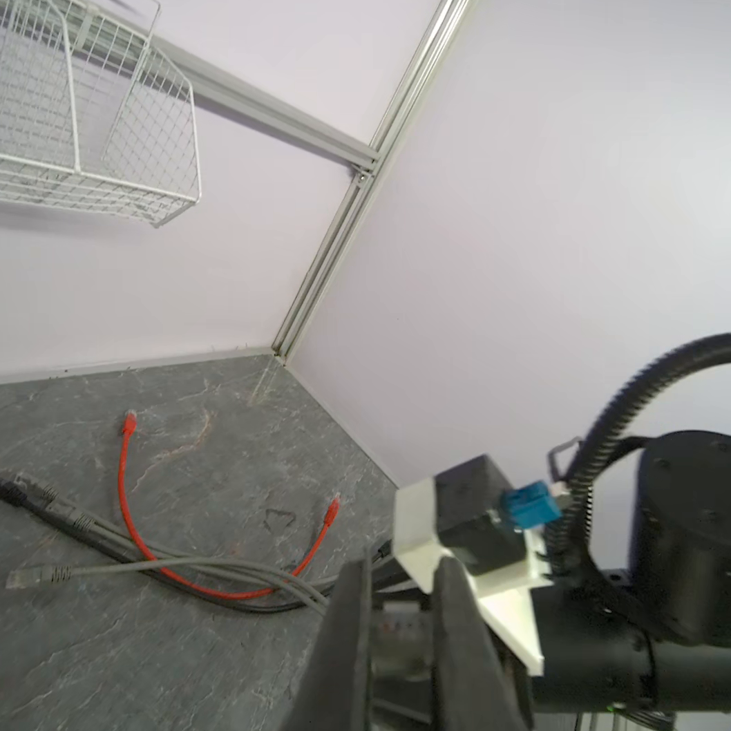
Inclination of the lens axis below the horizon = 24°
